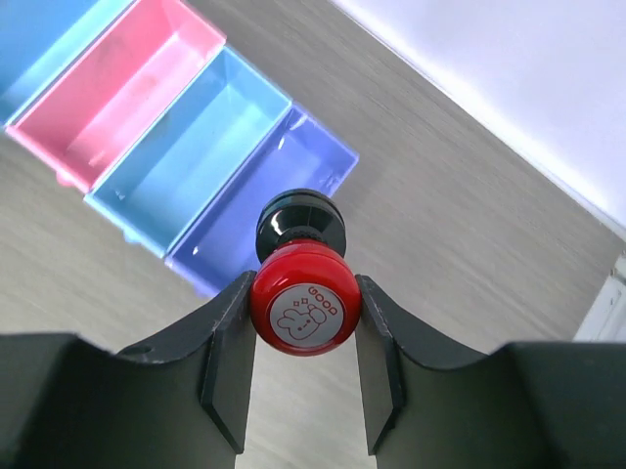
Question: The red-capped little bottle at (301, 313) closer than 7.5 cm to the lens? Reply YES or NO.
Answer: NO

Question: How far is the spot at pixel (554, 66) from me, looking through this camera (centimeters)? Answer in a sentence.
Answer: The spot at pixel (554, 66) sits about 32.6 cm away.

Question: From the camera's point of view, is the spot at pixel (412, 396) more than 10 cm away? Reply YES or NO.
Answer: NO

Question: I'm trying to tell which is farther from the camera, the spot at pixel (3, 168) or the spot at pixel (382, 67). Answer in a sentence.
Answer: The spot at pixel (382, 67) sits farther back.

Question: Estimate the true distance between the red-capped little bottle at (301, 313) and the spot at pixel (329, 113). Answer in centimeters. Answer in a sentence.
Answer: I get 32.3 cm.

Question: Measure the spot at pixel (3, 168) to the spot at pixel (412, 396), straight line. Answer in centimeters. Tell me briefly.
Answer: Approximately 42.5 cm.

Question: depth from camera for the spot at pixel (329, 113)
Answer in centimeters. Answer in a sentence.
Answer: Its depth is about 40.2 cm.

